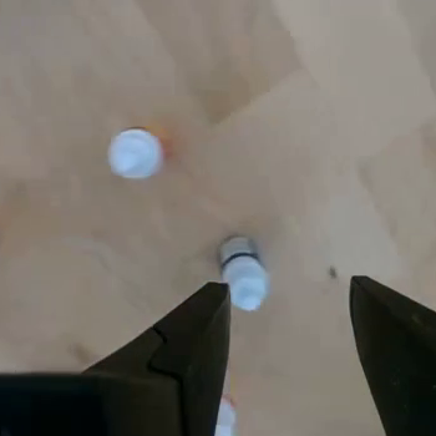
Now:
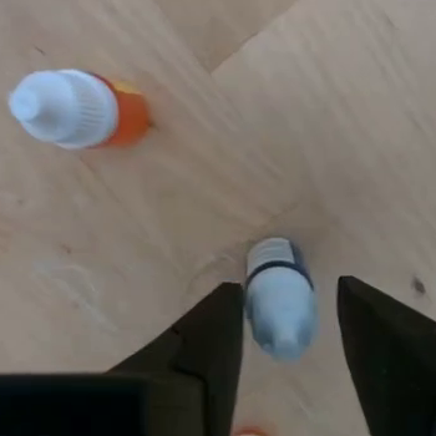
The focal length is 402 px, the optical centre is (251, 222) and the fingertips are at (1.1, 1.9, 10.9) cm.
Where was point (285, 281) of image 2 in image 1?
[248, 266]
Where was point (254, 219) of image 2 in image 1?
[229, 222]
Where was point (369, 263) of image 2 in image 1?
[303, 256]
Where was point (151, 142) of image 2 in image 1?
[168, 167]
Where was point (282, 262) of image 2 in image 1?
[245, 253]
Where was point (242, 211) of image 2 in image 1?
[221, 217]
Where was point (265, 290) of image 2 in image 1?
[234, 273]
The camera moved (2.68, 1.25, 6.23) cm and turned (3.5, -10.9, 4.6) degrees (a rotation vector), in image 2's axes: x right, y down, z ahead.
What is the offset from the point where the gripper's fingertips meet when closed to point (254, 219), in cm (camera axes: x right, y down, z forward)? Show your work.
In image 1: (229, 222)
Lens distortion: small
Without the rotation = (229, 222) rotated by (-3.5, 10.9, -4.6) degrees = (307, 245)
Parallax in x = 307 - 254 = 53 px
Pixels from centre = 307 - 251 = 56 px
Depth = (focal length · move right - pixels from centre · move ahead) / parallax = (402 · 2.68 - 56 · 6.23) / 53 = (1077.36 - 348.88) / 53 = 728.48 / 53 = 13.7 cm
Right of the camera = (x - centre x) · depth / focal length = (254 - 251) · 13.7 / 402 = 0.1 cm
Down from the camera = (y - centre y) · depth / focal length = (219 - 222) · 13.7 / 402 = -0.1 cm
From the fingertips = (right, down, depth) - fingertips = (0.1, -0.1, 13.7) - (1.1, 1.9, 10.9) = (-1.0, -2.0, 2.8) cm
Between the fingers? no
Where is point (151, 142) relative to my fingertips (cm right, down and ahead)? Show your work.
In image 1: (168, 167)
Lens distortion: small
Without the rotation = (168, 167) rotated by (-3.5, 10.9, -4.6) degrees = (243, 196)
Parallax in x = 243 - 151 = 92 px
Pixels from centre = 243 - 251 = -8 px
Depth = (focal length · move right - pixels from centre · move ahead) / parallax = (402 · 2.68 - (-8) · 6.23) / 92 = (1077.36 - (-49.84)) / 92 = 1127.2 / 92 = 12.3 cm
Right of the camera = (x - centre x) · depth / focal length = (151 - 251) · 12.3 / 402 = -3.1 cm
Down from the camera = (y - centre y) · depth / focal length = (142 - 222) · 12.3 / 402 = -2.4 cm
From the fingertips = (right, down, depth) - fingertips = (-3.1, -2.4, 12.3) - (1.1, 1.9, 10.9) = (-4.2, -4.3, 1.4) cm
Between the fingers? no
